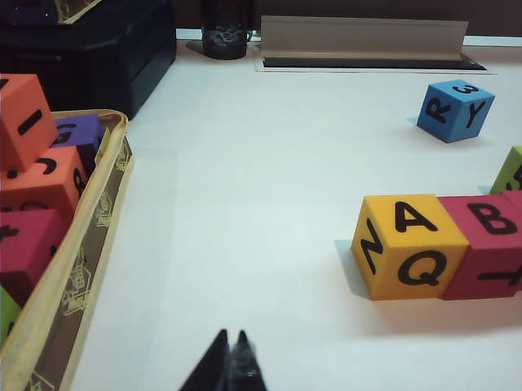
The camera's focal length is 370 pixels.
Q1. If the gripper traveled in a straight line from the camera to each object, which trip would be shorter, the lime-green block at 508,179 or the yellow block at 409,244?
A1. the yellow block

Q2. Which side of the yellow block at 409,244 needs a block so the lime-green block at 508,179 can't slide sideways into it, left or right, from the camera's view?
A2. right

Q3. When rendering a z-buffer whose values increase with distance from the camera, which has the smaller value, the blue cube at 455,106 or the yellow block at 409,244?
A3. the yellow block

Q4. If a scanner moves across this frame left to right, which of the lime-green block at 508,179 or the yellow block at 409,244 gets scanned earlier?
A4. the yellow block

